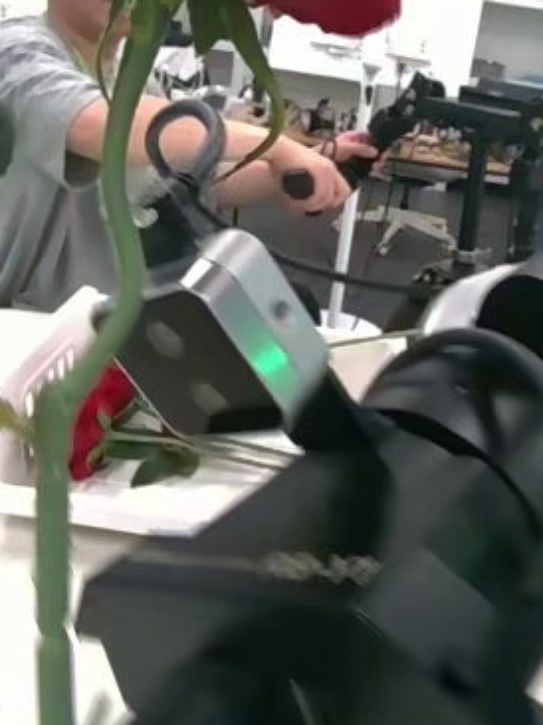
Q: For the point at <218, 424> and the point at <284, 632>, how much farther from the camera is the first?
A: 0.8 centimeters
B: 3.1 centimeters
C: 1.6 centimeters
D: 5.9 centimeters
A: B
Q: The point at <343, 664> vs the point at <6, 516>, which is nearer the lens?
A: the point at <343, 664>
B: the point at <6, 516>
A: A
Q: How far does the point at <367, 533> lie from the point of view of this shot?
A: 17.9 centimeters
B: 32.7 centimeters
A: A
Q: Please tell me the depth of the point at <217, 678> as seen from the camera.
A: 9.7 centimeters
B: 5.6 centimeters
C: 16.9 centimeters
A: C
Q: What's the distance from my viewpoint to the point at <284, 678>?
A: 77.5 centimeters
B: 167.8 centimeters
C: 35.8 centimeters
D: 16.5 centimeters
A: D
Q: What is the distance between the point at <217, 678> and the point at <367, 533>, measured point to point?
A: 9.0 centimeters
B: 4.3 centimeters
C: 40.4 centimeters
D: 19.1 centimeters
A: B
